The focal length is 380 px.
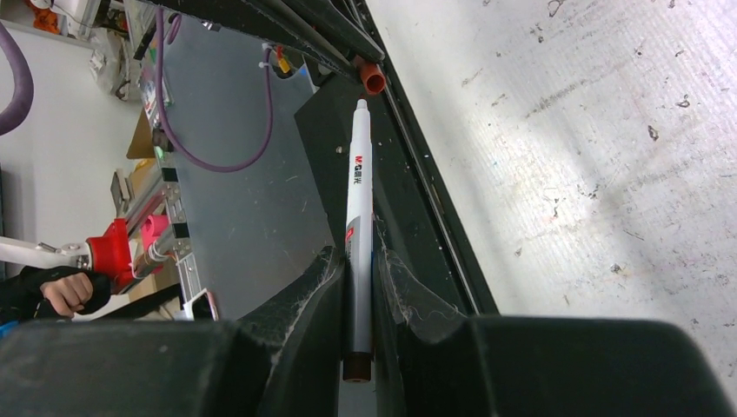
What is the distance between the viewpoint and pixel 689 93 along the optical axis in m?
0.24

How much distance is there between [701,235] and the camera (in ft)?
0.77

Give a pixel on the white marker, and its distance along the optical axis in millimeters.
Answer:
(357, 187), 151 millimeters

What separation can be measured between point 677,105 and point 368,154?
0.22 meters

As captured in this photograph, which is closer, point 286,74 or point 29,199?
point 286,74

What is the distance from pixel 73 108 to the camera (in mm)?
2255

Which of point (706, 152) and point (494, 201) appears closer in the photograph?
point (706, 152)

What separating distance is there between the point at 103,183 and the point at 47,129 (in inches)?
16.43

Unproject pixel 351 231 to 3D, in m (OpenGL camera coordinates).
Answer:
(-0.005, -0.009, -0.141)

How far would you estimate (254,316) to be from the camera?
78 mm

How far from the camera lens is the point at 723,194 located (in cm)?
22.8

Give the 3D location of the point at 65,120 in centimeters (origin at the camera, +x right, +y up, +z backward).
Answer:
(-177.7, 51.9, -220.6)

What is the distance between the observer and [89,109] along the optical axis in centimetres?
230.7

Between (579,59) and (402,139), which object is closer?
(579,59)

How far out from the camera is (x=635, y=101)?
0.841 ft

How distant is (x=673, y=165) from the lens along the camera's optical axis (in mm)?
243

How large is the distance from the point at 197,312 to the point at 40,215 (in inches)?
75.29

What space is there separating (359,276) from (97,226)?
8.241 feet
